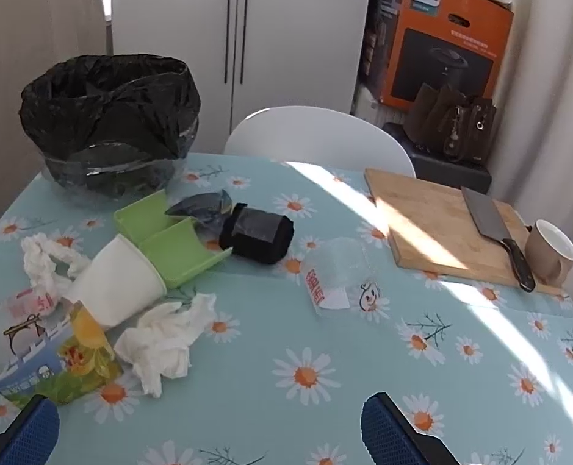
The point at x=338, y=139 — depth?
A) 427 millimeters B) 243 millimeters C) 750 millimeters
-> C) 750 millimeters
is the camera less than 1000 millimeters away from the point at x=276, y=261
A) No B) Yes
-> B) Yes
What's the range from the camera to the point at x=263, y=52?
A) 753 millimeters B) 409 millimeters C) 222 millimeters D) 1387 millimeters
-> D) 1387 millimeters
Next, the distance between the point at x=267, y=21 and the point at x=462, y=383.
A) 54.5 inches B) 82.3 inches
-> A) 54.5 inches
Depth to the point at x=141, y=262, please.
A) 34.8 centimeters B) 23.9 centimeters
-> A) 34.8 centimeters
